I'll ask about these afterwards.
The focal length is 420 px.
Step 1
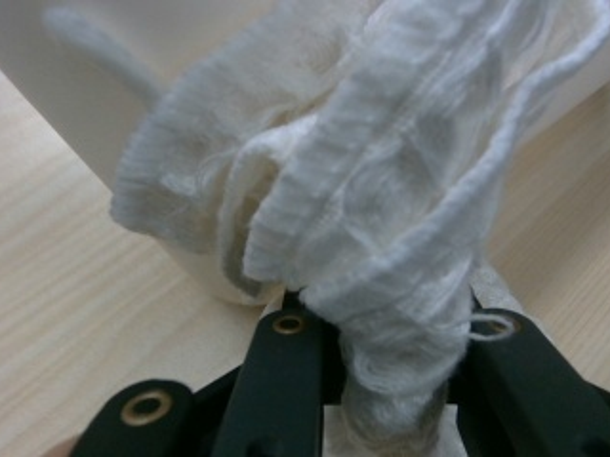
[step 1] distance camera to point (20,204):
21.0 cm
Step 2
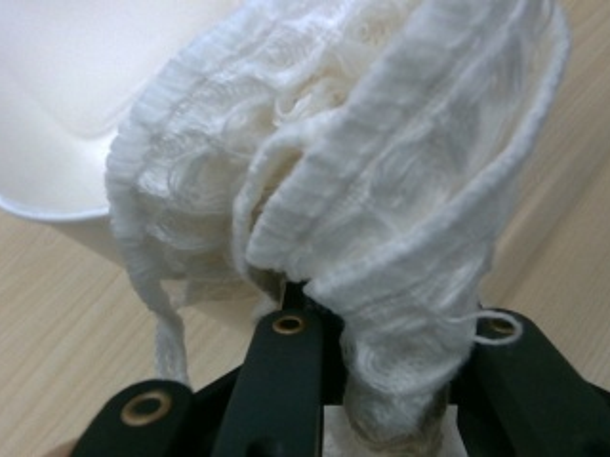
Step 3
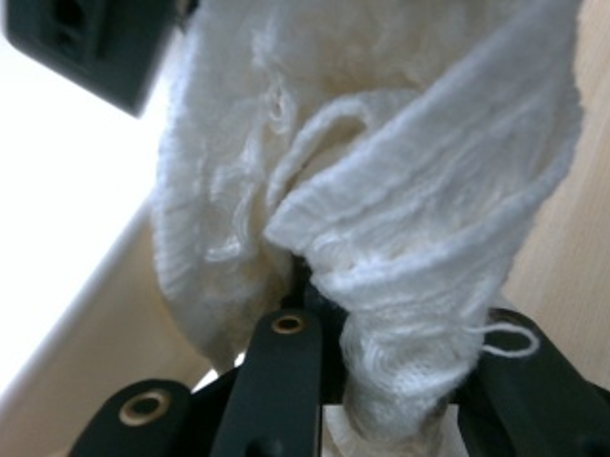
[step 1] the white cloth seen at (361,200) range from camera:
6.5 cm
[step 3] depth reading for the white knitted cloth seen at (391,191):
5.8 cm
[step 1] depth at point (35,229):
20.2 cm
